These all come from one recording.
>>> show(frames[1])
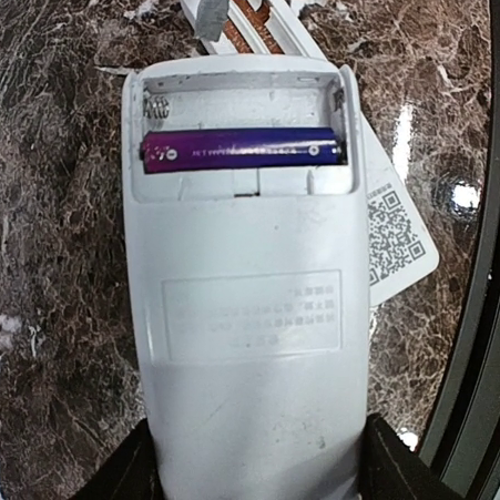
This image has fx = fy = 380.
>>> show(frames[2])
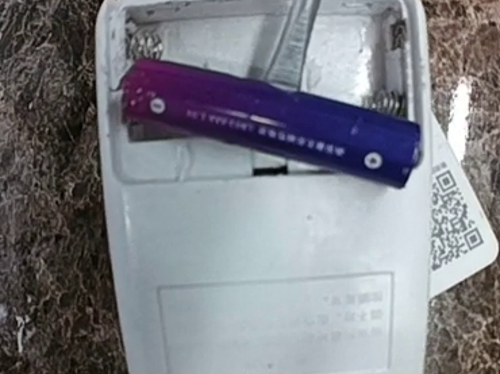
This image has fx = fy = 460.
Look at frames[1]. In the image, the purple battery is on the left.
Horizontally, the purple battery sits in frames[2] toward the right.
